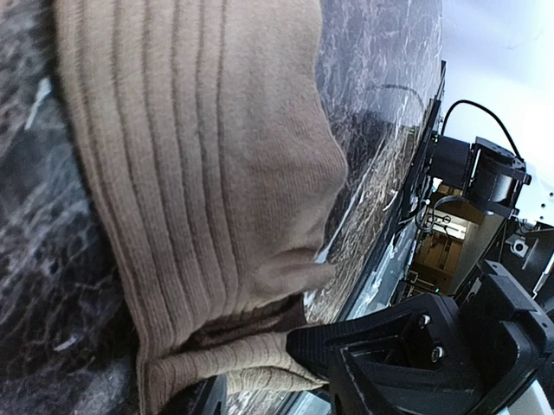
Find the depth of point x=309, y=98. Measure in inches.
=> approximately 3.7 inches
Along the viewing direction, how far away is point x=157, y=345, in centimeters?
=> approximately 7.2 centimeters
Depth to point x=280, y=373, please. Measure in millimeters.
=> approximately 113 millimeters
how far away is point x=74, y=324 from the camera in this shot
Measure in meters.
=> approximately 0.052 meters
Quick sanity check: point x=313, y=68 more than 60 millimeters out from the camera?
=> yes
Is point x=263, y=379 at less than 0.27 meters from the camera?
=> yes
